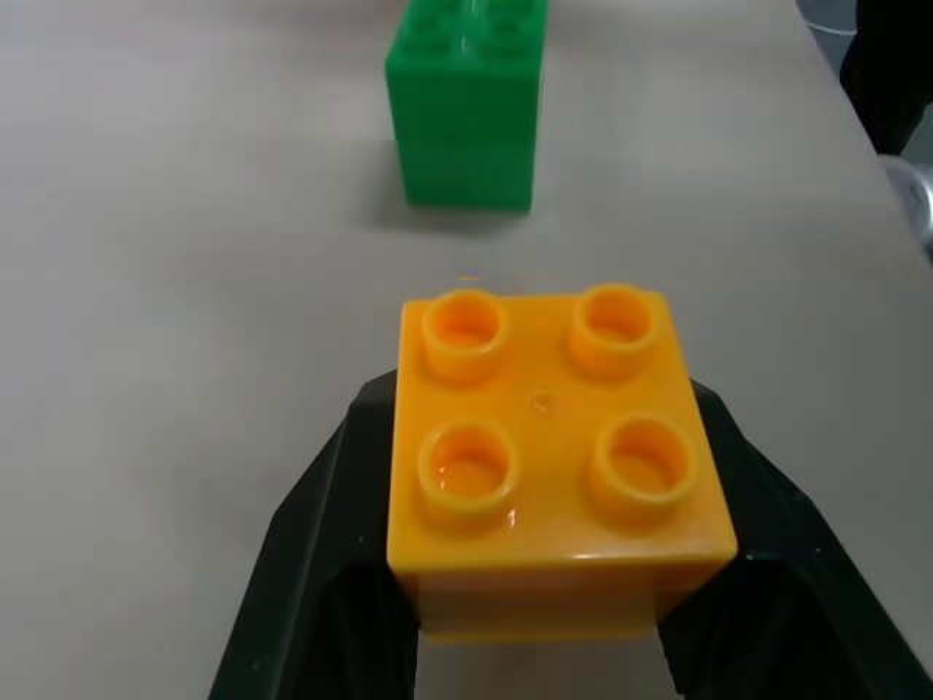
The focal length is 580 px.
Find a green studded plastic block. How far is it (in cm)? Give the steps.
Position in the image: (464, 57)
Edge pixels: (389, 97), (539, 105)
Apparent span = sqrt((539 - 389)^2 + (105 - 97)^2) = 150 px
Real span: about 3.2 cm
Distance from the camera = focal length * real span / apparent span = 580 * 3.2 / 150 = 12.4 cm
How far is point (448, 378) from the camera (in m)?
0.07
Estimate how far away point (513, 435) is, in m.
0.06
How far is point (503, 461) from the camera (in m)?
0.06
